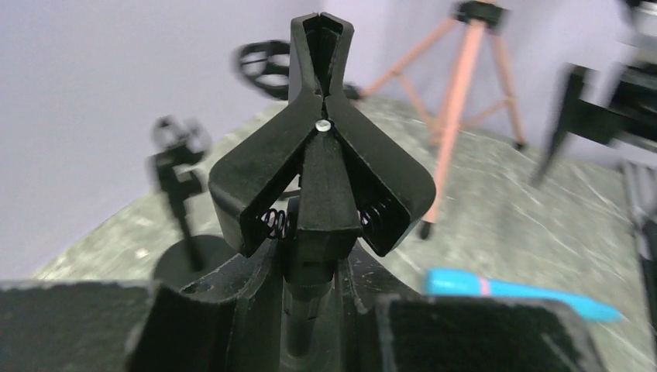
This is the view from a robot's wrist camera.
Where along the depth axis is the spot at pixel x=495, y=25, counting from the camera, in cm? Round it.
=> The camera is 46 centimeters from the spot at pixel x=495, y=25.
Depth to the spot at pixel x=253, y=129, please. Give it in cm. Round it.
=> Depth: 67 centimeters.
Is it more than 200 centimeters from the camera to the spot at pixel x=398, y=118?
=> No
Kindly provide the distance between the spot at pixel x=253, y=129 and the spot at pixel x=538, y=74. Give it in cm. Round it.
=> Straight line: 58 centimeters.
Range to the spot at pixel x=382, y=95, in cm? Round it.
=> Roughly 81 centimeters.
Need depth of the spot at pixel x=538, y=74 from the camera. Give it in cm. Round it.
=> Somewhere near 66 centimeters.
